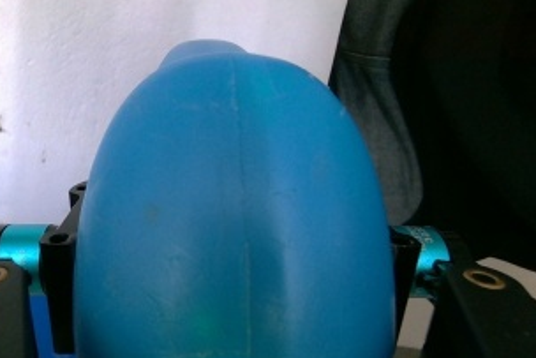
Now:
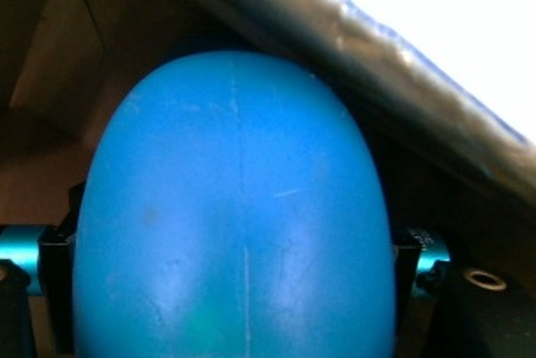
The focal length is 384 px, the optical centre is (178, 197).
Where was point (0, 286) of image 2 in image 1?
on the gripper
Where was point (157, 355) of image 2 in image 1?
moved
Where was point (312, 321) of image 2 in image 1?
moved
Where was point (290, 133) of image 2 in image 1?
moved
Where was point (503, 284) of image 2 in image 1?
on the gripper
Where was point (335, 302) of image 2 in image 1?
moved
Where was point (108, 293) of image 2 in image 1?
moved
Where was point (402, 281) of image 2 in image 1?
on the gripper
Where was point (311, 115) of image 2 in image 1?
moved
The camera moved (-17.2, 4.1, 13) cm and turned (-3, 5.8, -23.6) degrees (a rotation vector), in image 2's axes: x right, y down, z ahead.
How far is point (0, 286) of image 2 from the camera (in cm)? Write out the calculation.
Match in image 1: it moves with the camera, so can't triangulate
Depth by eye ≈ 6.9 cm
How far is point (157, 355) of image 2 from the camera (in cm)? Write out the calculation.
Match in image 1: it moved, so can't triangulate
Depth by eye ≈ 6.0 cm
